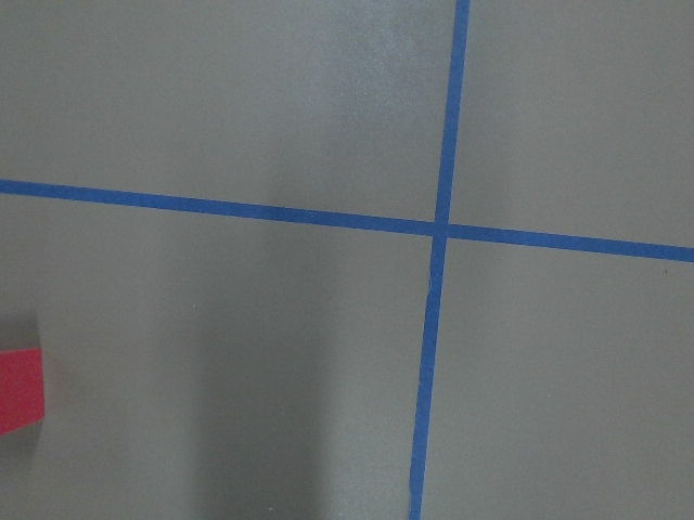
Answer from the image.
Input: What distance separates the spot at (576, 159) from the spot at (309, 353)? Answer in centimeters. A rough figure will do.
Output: approx. 24 cm
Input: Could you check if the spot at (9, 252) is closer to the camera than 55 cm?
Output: yep
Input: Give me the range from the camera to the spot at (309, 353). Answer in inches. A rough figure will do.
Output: approx. 14 in
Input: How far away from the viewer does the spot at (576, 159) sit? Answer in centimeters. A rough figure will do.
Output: approx. 36 cm
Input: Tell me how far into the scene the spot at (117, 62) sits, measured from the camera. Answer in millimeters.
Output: approx. 372 mm
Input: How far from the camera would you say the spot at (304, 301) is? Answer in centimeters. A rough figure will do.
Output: approx. 36 cm
